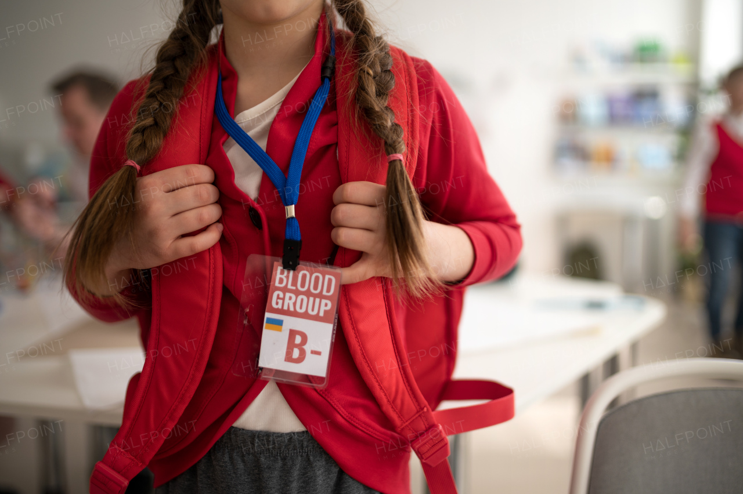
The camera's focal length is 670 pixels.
Operator: From the red backpack strap at (379, 294), how far is the white t-shirt at (251, 185) in millimeters?
Robot: Best guess: 151 mm.
Operator: Distance of the blue lanyard at (296, 156) from the lens in millimeters?
Robot: That's 572 mm.
Operator: The plastic badge holder at (288, 321) closer than 820 mm to the lens? (Y/N)
Robot: Y
Operator: Along the viewing direction, how far away is the gray skirt at (264, 467) in millimeters?
Robot: Looks like 572 mm.
Operator: how far the plastic badge holder at (288, 321) from the gray skirt at (264, 467)
Measure in millimeters.
Robot: roughly 127 mm
Operator: How far are the spot at (196, 34) and the blue lanyard at (296, 156) from each other in millimeters?
Robot: Looks like 188 mm.
